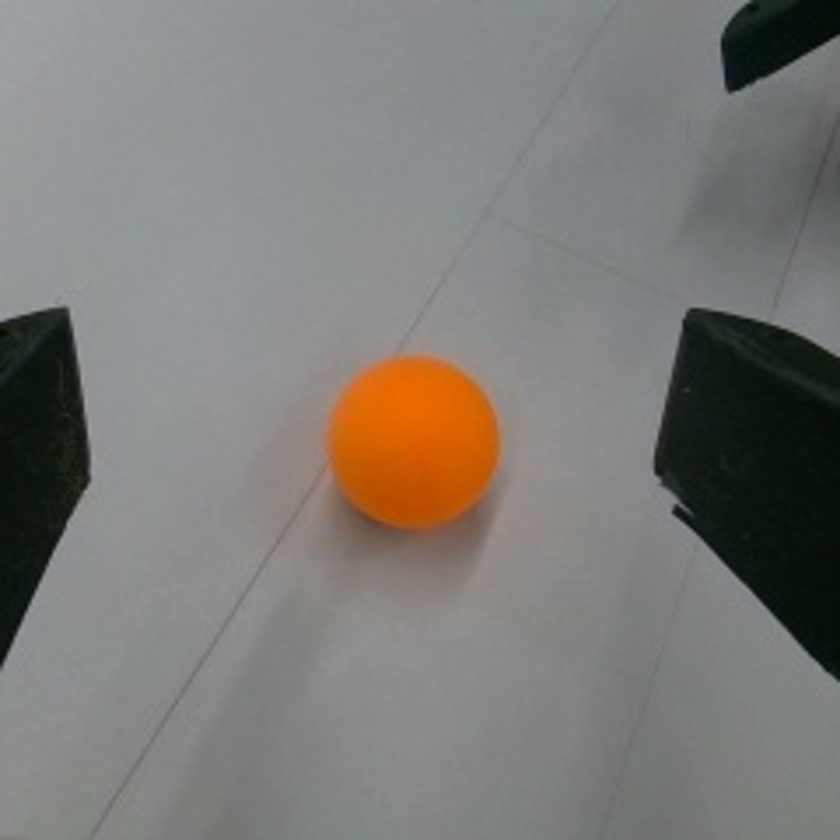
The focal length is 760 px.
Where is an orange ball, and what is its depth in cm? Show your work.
Location: (414, 439)
Edges: (413, 355), (413, 530)
Size in pixels = 530 - 355 = 175 px
True size ~ 3.9 cm
Distance from the camera = focal length * true size / size in pixels = 760 * 3.9 / 175 = 16.9 cm
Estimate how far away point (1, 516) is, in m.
0.082
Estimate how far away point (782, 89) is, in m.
0.287
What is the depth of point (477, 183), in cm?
25.3
